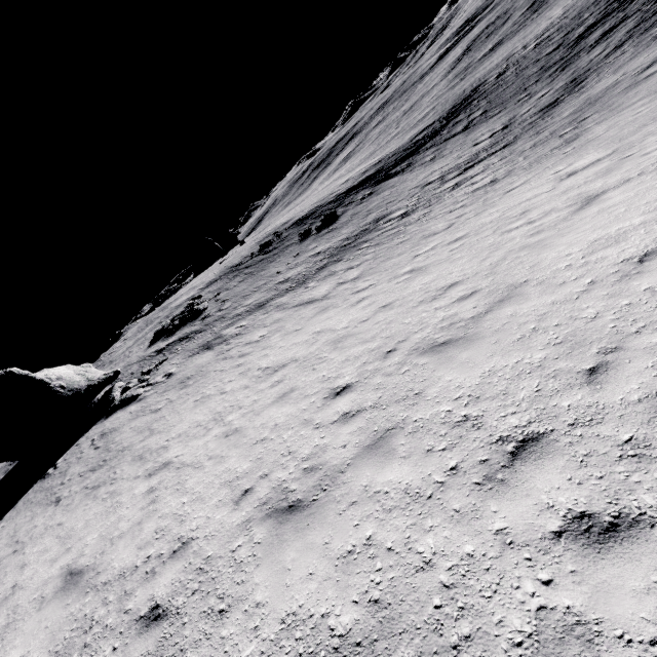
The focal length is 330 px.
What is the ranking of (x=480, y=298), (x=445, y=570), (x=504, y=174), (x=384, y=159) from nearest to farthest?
1. (x=445, y=570)
2. (x=480, y=298)
3. (x=504, y=174)
4. (x=384, y=159)

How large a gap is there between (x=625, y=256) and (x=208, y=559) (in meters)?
8.66

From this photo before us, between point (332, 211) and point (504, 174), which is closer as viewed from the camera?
point (504, 174)

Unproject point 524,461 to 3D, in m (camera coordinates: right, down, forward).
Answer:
(2.18, 1.48, 3.66)

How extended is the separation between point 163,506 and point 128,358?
22.0 meters

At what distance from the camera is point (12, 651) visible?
602 cm

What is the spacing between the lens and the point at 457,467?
410 cm

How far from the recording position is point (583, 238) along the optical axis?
717 centimetres

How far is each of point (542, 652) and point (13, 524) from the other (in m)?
16.5

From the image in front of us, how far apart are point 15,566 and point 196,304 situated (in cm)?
2146

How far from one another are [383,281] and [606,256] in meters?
7.64

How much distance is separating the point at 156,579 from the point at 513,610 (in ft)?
18.3

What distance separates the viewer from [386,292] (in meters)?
11.8

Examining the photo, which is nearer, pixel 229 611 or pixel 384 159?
pixel 229 611

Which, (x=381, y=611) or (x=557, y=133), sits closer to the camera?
(x=381, y=611)

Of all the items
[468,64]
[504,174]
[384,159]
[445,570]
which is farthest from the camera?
[468,64]

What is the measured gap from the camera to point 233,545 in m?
5.20

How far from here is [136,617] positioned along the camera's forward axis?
5.05 meters

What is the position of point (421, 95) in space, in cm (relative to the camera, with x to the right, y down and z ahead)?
(1610, -4030, 5694)

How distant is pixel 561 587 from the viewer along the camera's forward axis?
2619mm

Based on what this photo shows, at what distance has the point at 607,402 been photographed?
12.1 feet

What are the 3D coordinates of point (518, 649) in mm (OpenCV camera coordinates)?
(1432, 2413, 2471)

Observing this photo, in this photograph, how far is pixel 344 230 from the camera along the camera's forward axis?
2647cm
